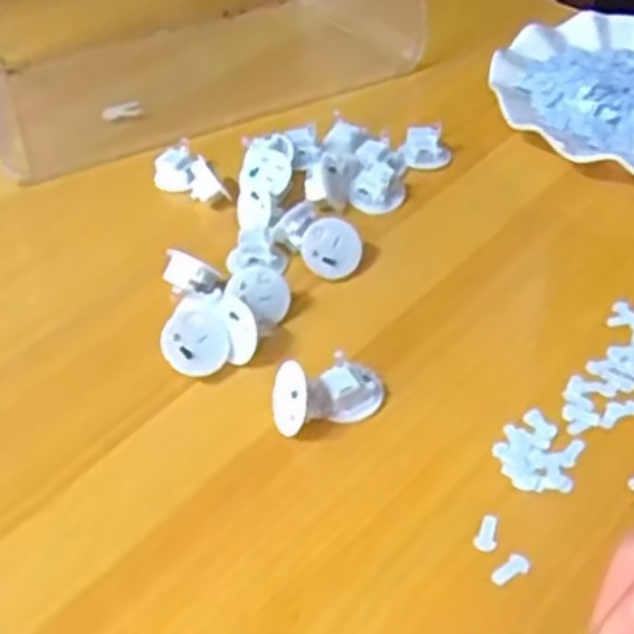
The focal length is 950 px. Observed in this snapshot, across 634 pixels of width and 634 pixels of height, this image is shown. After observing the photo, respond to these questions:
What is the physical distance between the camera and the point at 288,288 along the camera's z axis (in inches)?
19.96

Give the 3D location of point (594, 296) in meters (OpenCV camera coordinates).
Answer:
(0.147, -0.011, 0.508)

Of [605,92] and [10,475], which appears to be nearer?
[10,475]

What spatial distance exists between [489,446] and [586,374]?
0.066 metres

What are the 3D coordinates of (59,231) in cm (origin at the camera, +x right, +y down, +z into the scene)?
(-15.1, -5.0, 56.0)

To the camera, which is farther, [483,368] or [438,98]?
[438,98]

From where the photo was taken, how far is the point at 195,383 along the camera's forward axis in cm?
46.6

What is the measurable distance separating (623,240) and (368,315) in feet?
0.554

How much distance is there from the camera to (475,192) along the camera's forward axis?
1.896 feet

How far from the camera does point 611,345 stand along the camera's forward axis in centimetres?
47.9

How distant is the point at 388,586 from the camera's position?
392 mm

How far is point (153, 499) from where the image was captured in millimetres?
424

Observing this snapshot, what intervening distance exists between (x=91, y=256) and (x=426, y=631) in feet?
0.935

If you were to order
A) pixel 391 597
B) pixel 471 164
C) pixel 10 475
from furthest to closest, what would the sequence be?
pixel 471 164, pixel 10 475, pixel 391 597

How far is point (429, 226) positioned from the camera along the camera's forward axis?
553mm

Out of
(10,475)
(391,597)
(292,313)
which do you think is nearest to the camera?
(391,597)

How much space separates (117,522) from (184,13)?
58.1cm

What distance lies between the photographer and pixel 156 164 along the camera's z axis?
0.575 metres

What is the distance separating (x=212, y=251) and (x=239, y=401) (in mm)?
122

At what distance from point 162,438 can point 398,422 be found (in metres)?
0.109

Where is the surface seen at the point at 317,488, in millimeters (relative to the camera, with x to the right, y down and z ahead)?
(0, 75, 426)

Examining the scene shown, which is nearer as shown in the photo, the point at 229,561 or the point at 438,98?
the point at 229,561

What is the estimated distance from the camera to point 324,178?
21.60 inches
